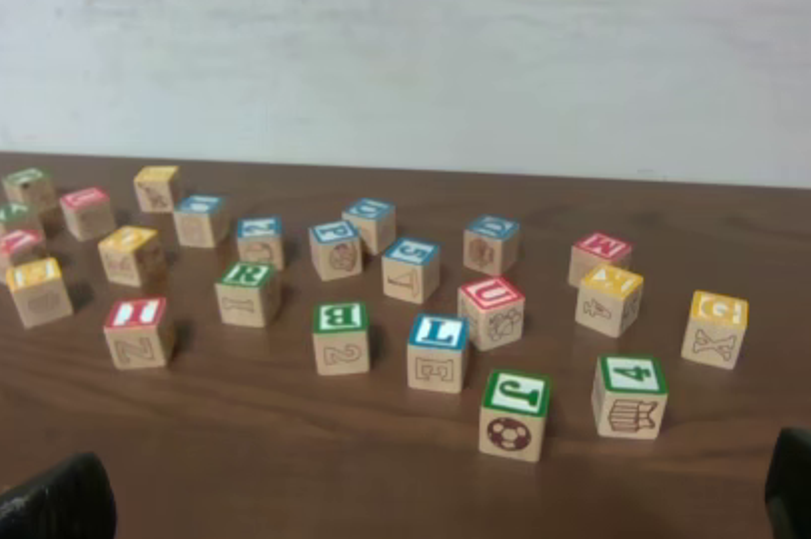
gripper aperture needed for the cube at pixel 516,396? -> 3.0 centimetres
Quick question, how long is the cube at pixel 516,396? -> 4.2 centimetres
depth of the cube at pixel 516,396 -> 31.3 centimetres
